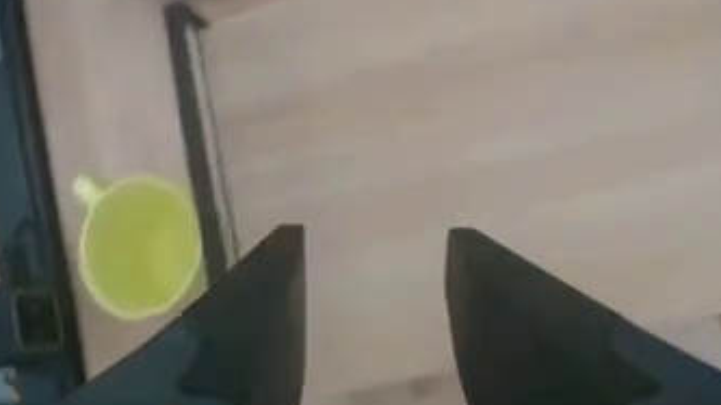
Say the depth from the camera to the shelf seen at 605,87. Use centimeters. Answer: The depth is 32 cm.
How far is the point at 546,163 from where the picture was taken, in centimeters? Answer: Its depth is about 32 cm.
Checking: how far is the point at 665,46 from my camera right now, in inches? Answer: Looks like 12 in.
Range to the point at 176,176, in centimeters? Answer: Depth: 54 cm.
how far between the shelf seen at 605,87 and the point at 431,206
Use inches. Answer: About 4 in, straight-line.
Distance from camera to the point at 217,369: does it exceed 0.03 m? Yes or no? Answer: Yes.
